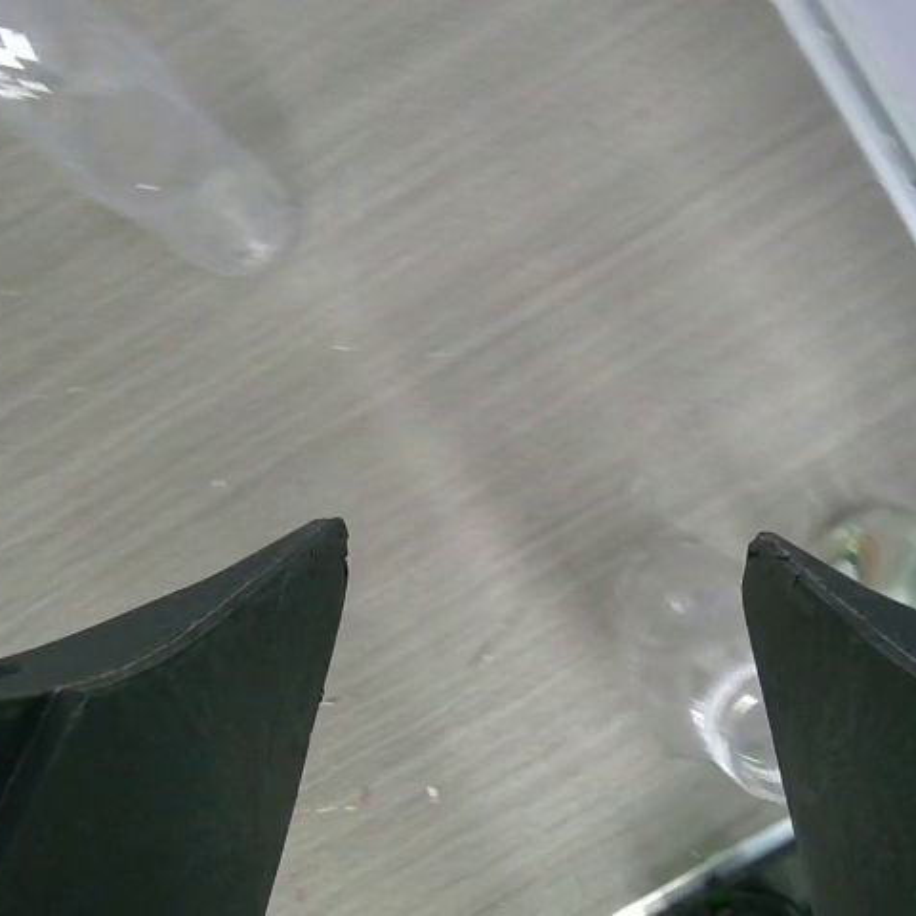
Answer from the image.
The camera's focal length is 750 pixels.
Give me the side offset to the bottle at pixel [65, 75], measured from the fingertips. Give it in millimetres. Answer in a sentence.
The TCP must translate sideways to align with the bottle at pixel [65, 75], by 147 millimetres left.
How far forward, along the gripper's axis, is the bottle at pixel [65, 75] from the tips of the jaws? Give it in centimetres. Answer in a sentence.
Projected onto the approach axis, the distance from the fingertips to the bottle at pixel [65, 75] comes to 15.2 centimetres.
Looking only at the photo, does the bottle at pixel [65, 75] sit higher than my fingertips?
Yes.
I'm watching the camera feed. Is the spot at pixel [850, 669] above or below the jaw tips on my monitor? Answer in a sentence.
The spot at pixel [850, 669] appears below the jaw tips in the image.
